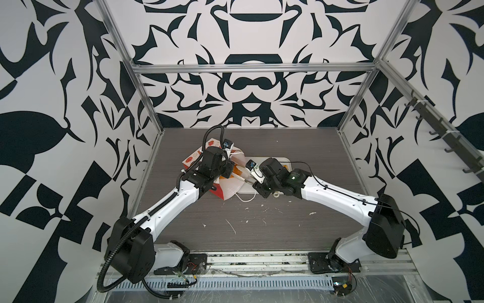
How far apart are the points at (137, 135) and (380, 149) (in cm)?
124.6
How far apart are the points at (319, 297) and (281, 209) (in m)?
0.338
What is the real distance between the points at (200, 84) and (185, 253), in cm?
80.9
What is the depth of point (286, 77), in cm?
101.4
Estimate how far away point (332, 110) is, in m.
1.166
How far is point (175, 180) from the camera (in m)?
0.561
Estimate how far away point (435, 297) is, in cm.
67.8
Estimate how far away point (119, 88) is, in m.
0.887
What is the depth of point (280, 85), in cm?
105.0
